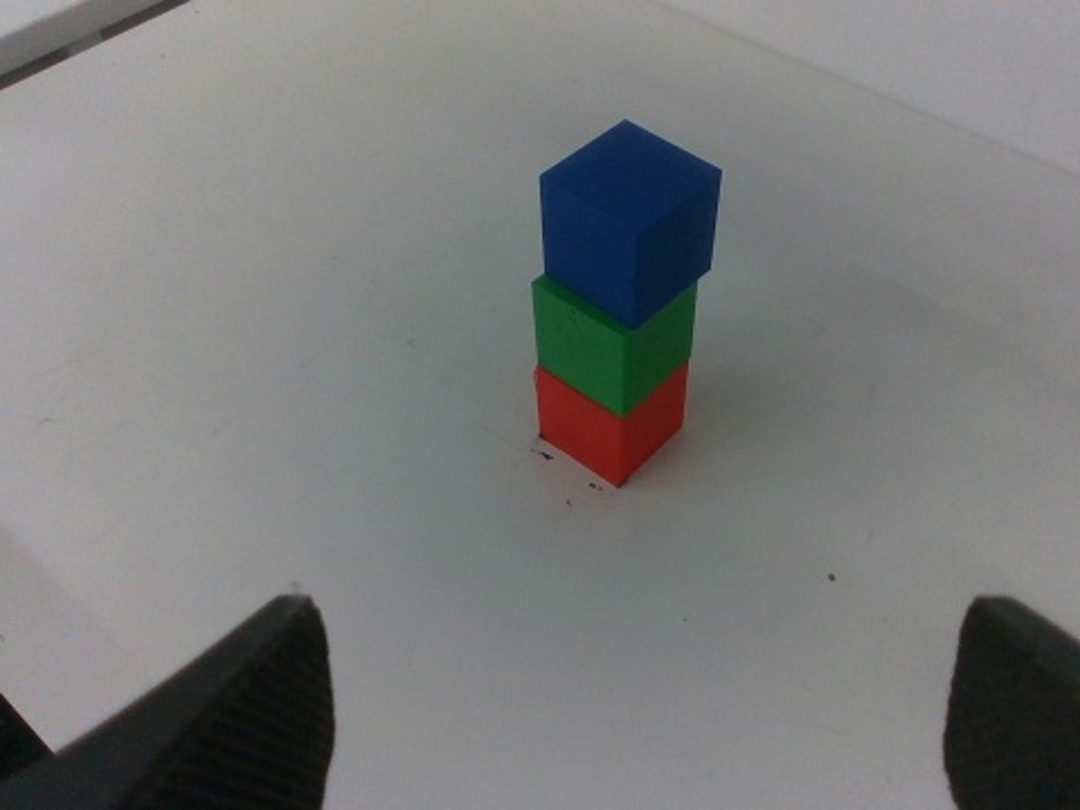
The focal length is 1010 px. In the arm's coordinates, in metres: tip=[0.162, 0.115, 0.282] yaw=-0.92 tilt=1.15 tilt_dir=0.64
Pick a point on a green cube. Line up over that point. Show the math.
Green cube: pixel (608, 358)
Spot straight below the gripper: below the image
Gap right in the image: about 0.007 m
Gap up in the image: about 0.245 m
Image right, in the arm's axes = (cos(yaw), sin(yaw)) = (cos(-0.92), sin(-0.92)) = (0.606, -0.796)
Image up, in the arm's axes = (-sin(yaw), cos(yaw)) = (0.796, 0.606)
Move = gap right * image right + gap up * image up = 0.007 * (0.606, -0.796) + 0.245 * (0.796, 0.606) = (0.199, 0.143) m
Goal = tip + move = (0.162, 0.115) + (0.199, 0.143) = (0.361, 0.258) m
Distance to move = sqrt(0.199^2 + 0.143^2) = 0.245 m
Lined up before moving (within 0.02 m)? 0.245 >= 0.02, so no
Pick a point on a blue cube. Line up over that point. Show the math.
Blue cube: pixel (633, 190)
Spot straight below the gripper: below the image
Gap right in the image: about 0.014 m
Gap up in the image: about 0.261 m
Image right, in the arm's axes = (cos(yaw), sin(yaw)) = (cos(-0.92), sin(-0.92)) = (0.606, -0.796)
Image up, in the arm's axes = (-sin(yaw), cos(yaw)) = (0.796, 0.606)
Move = gap right * image right + gap up * image up = 0.014 * (0.606, -0.796) + 0.261 * (0.796, 0.606) = (0.216, 0.147) m
Goal = tip + move = (0.162, 0.115) + (0.216, 0.147) = (0.378, 0.262) m
Distance to move = sqrt(0.216^2 + 0.147^2) = 0.261 m
Lined up before moving (within 0.02 m)? 0.261 >= 0.02, so no
